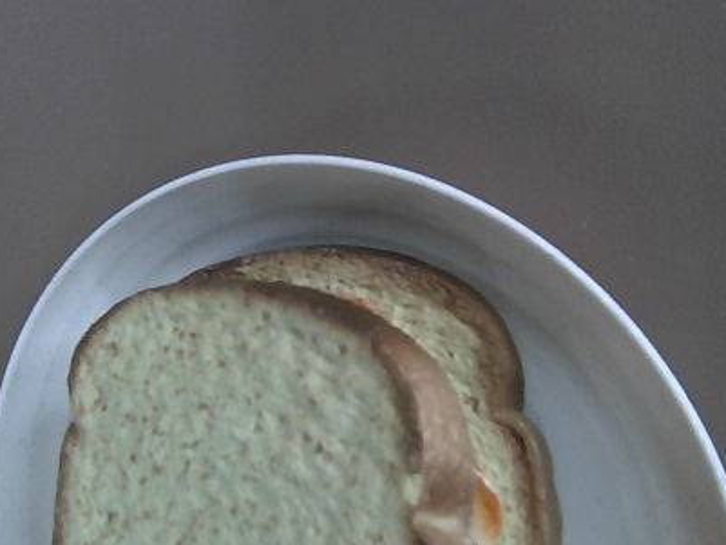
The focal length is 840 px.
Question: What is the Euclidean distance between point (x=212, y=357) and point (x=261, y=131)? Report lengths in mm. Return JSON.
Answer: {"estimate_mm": 82}

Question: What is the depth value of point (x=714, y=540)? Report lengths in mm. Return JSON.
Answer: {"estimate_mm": 171}

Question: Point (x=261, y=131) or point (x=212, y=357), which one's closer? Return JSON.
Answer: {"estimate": "point (x=212, y=357)"}

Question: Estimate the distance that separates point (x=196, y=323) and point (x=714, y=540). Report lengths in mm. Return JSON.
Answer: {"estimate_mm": 112}

